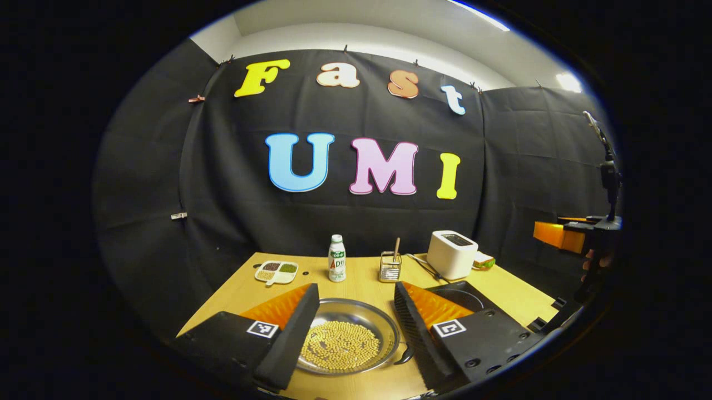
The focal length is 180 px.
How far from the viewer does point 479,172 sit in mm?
905

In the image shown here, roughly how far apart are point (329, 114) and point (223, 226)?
0.82m

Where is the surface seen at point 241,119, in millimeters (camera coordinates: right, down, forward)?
(-568, -475, 661)

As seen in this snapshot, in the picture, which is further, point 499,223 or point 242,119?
point 499,223

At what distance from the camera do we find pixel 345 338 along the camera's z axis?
0.988 ft

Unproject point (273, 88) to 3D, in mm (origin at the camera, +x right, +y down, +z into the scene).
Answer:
(-422, -679, 670)

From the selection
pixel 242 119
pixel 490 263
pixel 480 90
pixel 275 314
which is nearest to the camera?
pixel 275 314

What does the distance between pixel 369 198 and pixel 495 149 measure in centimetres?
93.7

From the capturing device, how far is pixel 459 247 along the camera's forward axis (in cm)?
53.6

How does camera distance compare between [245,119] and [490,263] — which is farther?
[245,119]

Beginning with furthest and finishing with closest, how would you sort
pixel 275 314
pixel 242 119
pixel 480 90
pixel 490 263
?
pixel 480 90, pixel 242 119, pixel 490 263, pixel 275 314

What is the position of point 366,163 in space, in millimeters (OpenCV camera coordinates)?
(56, -216, 818)

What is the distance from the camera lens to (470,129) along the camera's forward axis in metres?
0.85

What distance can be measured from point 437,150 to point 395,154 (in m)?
0.25

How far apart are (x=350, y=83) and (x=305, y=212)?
0.80 metres

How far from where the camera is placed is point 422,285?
21.85 inches

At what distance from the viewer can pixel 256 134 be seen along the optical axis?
69.5 cm

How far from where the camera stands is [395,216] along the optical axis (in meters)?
0.88

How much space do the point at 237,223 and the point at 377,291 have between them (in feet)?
2.34

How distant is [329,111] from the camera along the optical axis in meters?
0.75

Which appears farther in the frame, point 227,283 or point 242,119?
point 242,119

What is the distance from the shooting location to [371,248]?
89.2 cm

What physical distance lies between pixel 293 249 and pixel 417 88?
122.2 centimetres
